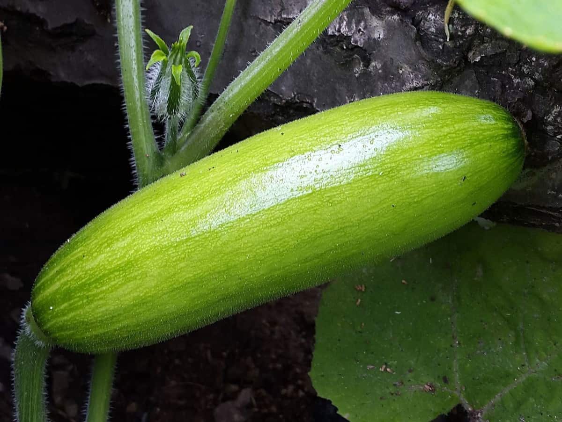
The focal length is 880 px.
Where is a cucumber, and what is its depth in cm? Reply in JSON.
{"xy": [277, 216], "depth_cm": 34.3}
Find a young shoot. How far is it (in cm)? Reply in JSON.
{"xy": [173, 82], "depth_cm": 37.7}
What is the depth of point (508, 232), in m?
0.429
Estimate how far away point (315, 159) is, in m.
0.345
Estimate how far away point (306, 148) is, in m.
0.348
